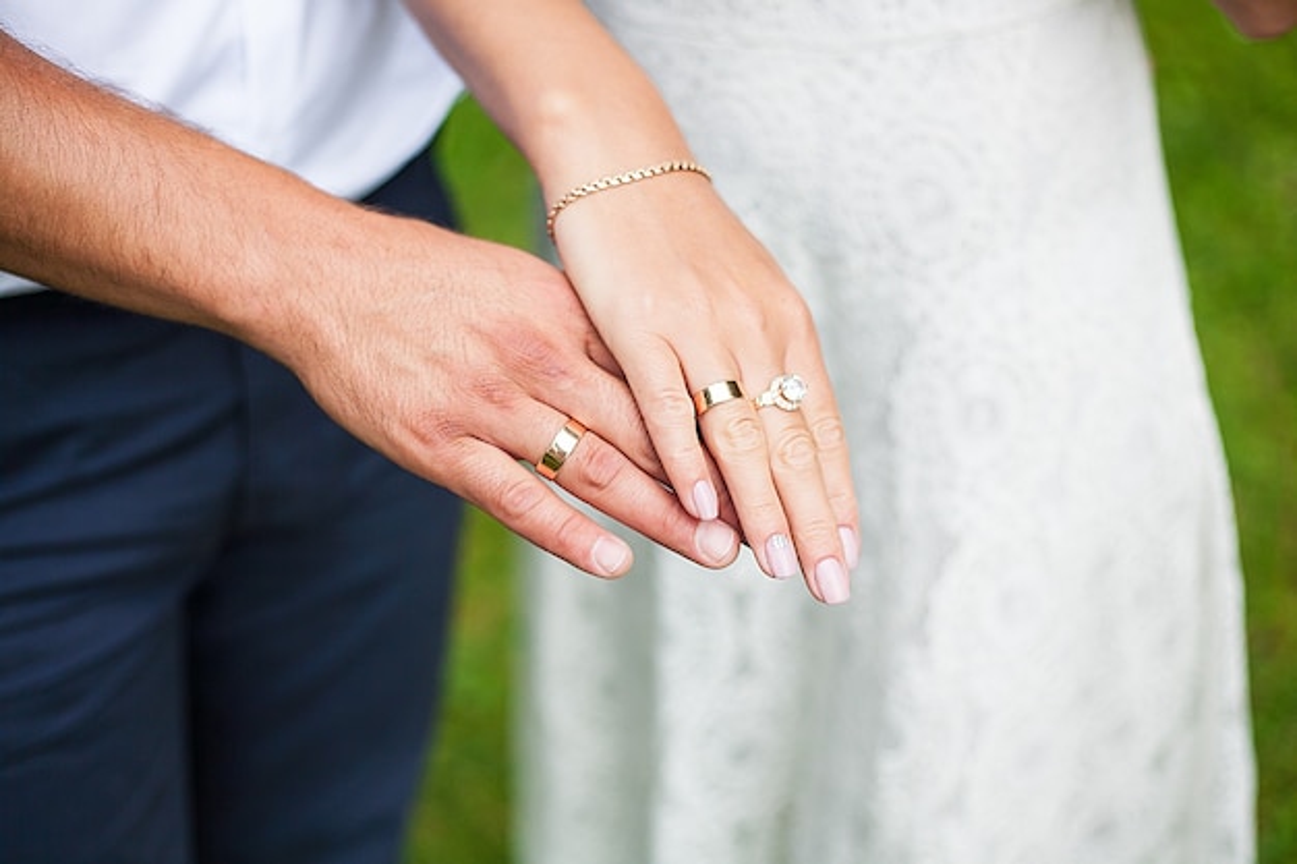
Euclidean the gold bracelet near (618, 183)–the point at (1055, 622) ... 27.6 centimetres
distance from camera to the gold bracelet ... 96.4 centimetres
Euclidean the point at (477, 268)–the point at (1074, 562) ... 29.9 centimetres
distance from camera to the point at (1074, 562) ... 107.8 centimetres
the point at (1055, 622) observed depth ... 108.1 centimetres
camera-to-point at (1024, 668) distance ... 107.9 centimetres
